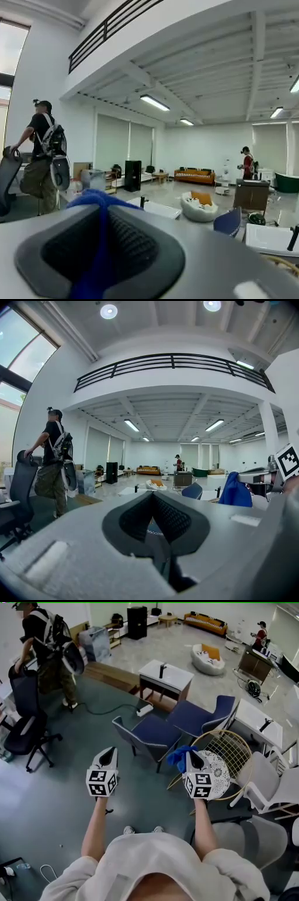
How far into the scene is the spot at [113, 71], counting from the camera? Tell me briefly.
The camera is 2.26 m from the spot at [113, 71].
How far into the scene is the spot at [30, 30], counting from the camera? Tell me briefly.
The camera is 1.76 m from the spot at [30, 30].
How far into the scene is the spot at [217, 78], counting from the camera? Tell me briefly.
The camera is 2.60 m from the spot at [217, 78].
